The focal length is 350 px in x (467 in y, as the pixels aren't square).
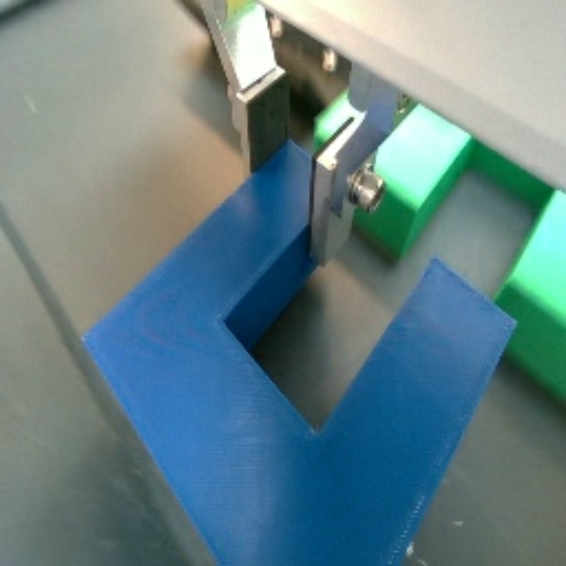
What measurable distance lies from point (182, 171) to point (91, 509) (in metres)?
0.143

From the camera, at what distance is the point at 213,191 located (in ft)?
0.651

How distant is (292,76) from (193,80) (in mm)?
95

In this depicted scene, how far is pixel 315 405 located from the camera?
5.68 inches

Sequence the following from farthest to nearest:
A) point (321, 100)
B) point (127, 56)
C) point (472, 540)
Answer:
point (127, 56) → point (321, 100) → point (472, 540)

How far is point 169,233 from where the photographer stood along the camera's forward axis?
0.186 m

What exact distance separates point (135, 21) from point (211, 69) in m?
0.091

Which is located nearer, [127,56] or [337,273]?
[337,273]

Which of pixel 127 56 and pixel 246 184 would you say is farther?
pixel 127 56

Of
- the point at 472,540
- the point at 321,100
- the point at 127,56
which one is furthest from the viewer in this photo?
the point at 127,56

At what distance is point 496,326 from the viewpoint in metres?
0.121

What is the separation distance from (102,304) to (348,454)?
5.09 inches

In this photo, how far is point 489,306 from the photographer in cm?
12.4

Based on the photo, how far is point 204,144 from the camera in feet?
0.708

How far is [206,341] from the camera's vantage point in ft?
0.387

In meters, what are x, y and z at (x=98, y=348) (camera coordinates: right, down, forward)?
(-0.060, 0.017, 0.115)

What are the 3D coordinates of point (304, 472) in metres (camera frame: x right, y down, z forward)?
(0.008, 0.041, 0.100)

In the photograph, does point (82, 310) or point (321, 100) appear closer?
point (82, 310)

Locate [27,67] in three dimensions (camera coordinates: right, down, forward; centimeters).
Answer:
(-19.0, -12.3, 26.1)

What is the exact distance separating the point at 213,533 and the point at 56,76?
27.5 cm

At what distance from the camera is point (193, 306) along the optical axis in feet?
0.406

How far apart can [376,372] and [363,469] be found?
0.024m

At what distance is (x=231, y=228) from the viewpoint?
0.461 feet
